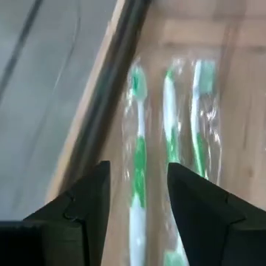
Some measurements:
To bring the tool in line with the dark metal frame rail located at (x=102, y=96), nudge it left.
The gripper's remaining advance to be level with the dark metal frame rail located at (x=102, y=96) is 5 inches.
